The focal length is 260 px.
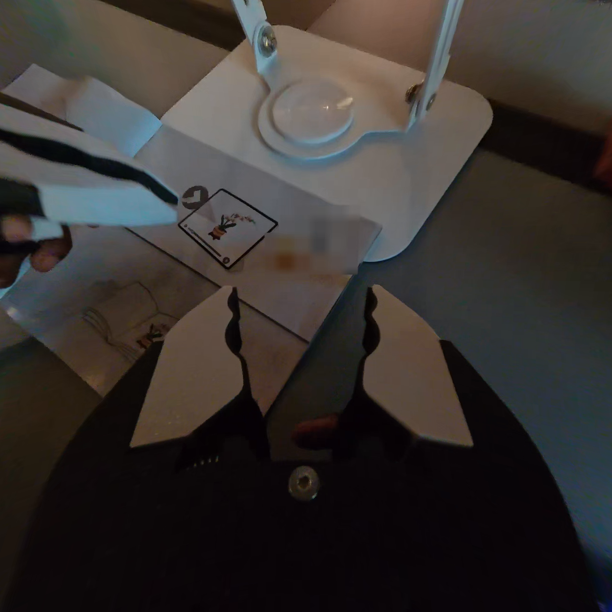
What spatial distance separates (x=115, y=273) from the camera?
0.561 ft

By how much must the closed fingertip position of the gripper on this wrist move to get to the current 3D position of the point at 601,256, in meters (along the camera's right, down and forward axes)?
(0.171, -0.018, 0.004)

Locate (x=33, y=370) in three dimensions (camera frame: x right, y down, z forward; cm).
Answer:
(-16.4, 3.9, 15.5)

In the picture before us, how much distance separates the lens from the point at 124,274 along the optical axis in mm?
170

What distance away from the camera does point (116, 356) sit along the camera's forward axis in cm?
15.3

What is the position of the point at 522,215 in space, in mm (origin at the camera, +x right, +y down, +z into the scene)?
(135, -56, 160)

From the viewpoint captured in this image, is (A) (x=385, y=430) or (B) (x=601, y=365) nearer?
(A) (x=385, y=430)

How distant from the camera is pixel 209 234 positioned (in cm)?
17.3

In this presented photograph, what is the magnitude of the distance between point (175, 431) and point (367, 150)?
0.200 m

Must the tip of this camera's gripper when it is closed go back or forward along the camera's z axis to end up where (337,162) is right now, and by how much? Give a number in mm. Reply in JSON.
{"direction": "forward", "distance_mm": 38}

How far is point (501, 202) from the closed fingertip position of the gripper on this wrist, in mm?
140

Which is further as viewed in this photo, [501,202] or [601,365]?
[501,202]

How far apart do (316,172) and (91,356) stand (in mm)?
186

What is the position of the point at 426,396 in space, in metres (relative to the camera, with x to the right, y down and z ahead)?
(0.033, 0.025, 0.071)

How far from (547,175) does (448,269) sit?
9.7 cm

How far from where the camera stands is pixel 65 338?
160 millimetres

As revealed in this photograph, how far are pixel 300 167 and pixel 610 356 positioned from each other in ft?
0.684

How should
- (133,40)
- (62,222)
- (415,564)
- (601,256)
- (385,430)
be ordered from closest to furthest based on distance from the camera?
(415,564) < (385,430) < (62,222) < (601,256) < (133,40)

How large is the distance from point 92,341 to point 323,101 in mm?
227

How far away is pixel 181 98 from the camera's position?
0.723ft

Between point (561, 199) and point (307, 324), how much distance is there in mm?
177

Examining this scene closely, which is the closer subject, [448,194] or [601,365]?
[601,365]

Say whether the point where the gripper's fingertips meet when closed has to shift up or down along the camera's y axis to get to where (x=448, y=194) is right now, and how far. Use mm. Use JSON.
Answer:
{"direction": "up", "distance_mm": 63}

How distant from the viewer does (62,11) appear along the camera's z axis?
28.0 cm

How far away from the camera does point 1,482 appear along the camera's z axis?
13.7 cm

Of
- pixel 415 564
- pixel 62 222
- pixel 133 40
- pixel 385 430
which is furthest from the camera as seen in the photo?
pixel 133 40

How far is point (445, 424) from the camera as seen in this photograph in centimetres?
6.4
